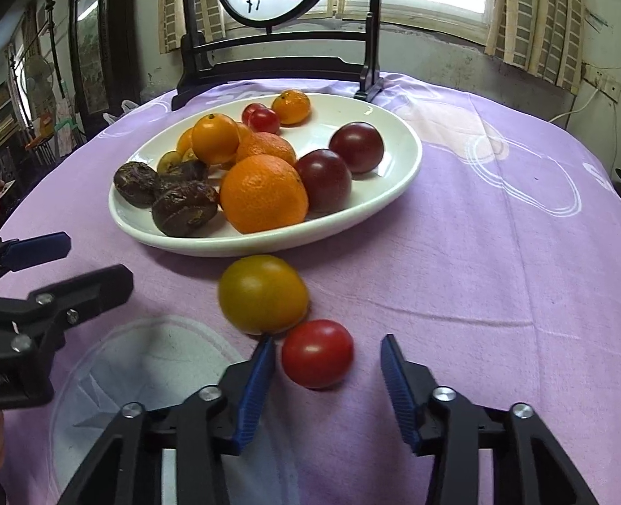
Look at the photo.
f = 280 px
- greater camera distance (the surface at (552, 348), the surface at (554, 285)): surface at (554, 285)
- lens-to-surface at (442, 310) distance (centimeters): 13.3
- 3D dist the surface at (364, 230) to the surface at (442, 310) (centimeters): 7.0
